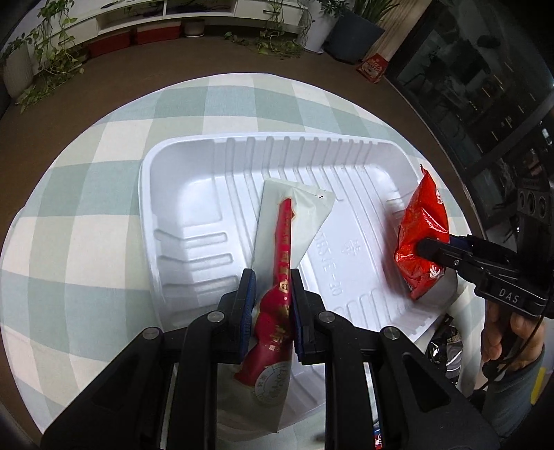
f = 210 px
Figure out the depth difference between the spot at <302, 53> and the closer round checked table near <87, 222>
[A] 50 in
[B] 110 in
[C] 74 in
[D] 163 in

A

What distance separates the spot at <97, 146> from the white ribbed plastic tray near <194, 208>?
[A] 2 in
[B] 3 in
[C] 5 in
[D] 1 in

C

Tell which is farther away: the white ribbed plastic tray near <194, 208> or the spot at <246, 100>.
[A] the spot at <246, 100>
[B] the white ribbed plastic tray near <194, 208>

A

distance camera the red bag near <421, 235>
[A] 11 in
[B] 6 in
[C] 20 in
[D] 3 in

B

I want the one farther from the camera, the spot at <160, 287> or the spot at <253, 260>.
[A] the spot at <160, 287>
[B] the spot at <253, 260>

B

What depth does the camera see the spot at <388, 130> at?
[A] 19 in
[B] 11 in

B

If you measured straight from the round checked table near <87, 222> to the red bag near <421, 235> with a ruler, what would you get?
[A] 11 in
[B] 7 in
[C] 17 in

A

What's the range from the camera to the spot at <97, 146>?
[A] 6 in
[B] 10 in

A

